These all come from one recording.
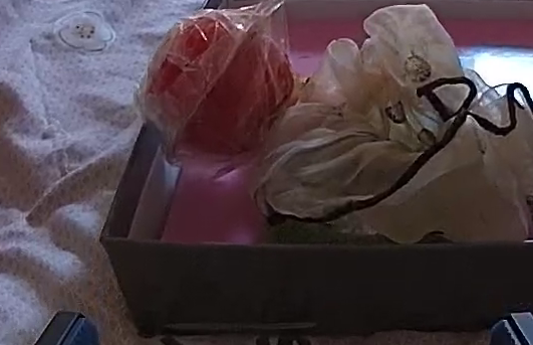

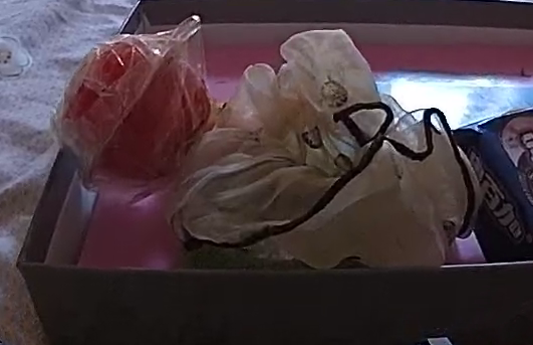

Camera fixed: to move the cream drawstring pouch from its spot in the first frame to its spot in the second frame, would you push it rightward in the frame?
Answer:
No.
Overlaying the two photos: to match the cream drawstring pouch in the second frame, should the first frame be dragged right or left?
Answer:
Left.
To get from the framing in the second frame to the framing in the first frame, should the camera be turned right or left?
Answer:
Left.
